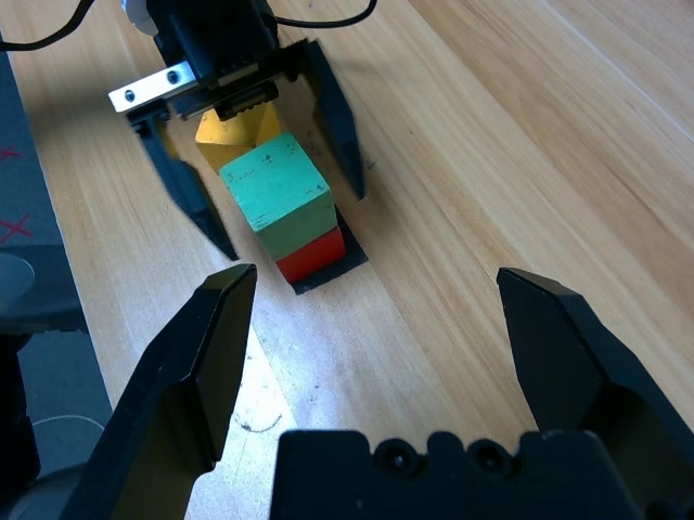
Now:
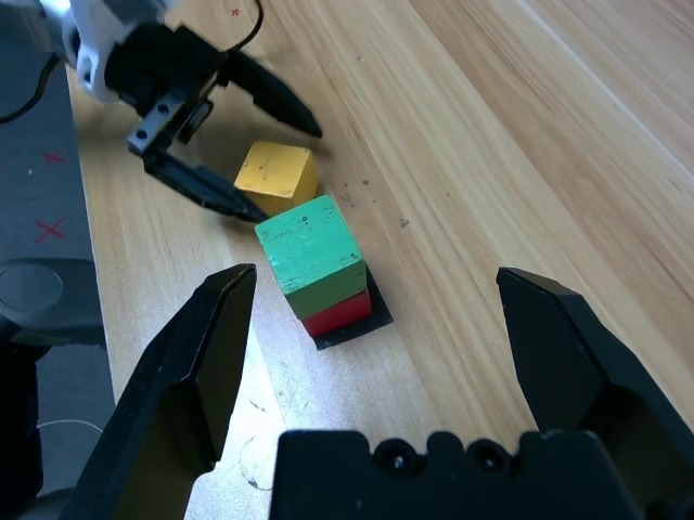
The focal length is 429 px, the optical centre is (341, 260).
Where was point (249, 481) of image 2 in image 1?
[243, 425]
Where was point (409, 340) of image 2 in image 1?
[385, 276]
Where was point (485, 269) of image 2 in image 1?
[453, 201]
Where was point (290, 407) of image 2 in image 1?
[274, 352]
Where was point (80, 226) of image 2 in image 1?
[47, 222]
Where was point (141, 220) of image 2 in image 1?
[105, 188]
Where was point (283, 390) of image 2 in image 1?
[266, 337]
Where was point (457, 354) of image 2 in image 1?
[432, 284]
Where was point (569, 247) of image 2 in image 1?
[533, 172]
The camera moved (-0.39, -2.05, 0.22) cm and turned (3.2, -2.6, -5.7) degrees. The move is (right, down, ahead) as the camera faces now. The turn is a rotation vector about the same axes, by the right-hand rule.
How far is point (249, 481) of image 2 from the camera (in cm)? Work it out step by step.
Same point in image 1: (243, 425)
Lens distortion: small
With the camera's turn undone = (243, 425) rotated by (-3.2, 2.6, 5.7) degrees = (244, 441)
Disparity in y = 441 - 481 = -40 px
Pixels from centre = 441 - 260 = 181 px
Depth = (focal length * move down - pixels from centre * move ahead) / disparity = (429 * (-2.05) - 181 * 0.22) / (-40) = (-879.45 - 39.82) / (-40) = -919.27 / (-40) = 23.0 cm
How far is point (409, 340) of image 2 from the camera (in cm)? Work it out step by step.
Same point in image 1: (385, 276)
Lens distortion: small
With the camera's turn undone = (385, 276) rotated by (-3.2, 2.6, 5.7) degrees = (402, 306)
Disparity in y = 306 - 340 = -34 px
Pixels from centre = 306 - 260 = 46 px
Depth = (focal length * move down - pixels from centre * move ahead) / disparity = (429 * (-2.05) - 46 * 0.22) / (-34) = (-879.45 - 10.12) / (-34) = -889.57 / (-34) = 26.2 cm
